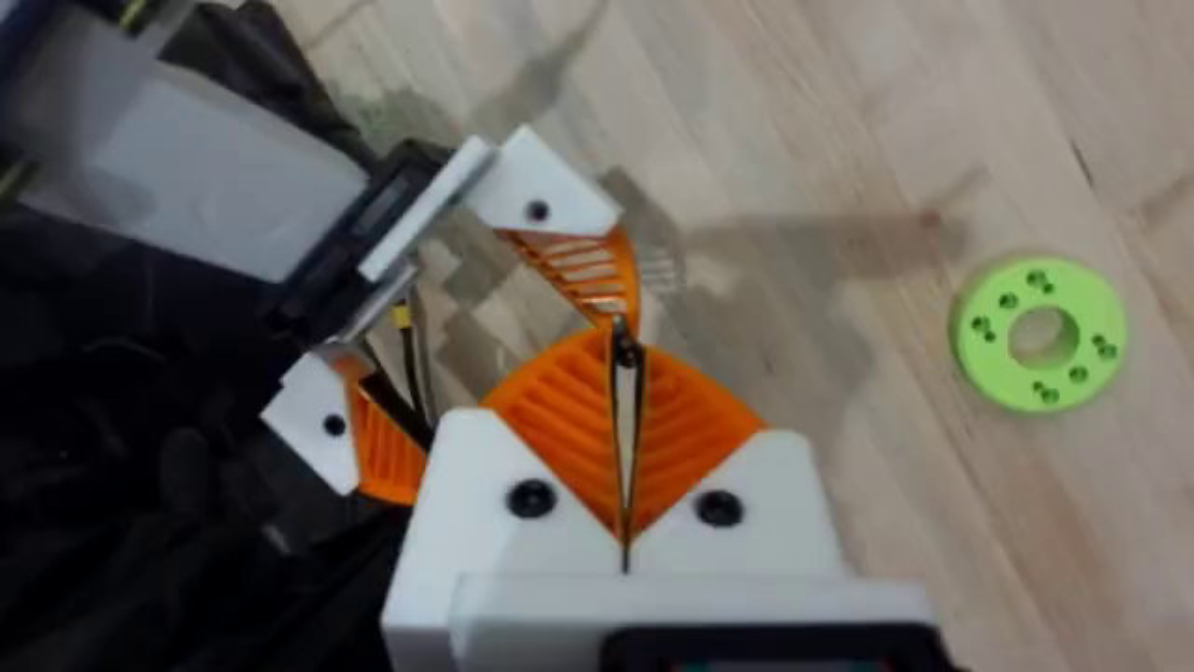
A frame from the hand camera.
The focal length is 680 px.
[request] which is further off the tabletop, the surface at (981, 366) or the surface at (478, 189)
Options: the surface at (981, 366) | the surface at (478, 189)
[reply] the surface at (478, 189)
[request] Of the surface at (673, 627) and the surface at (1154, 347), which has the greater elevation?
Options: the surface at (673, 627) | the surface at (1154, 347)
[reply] the surface at (673, 627)
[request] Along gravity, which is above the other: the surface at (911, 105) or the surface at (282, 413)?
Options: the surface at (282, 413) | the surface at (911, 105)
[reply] the surface at (282, 413)
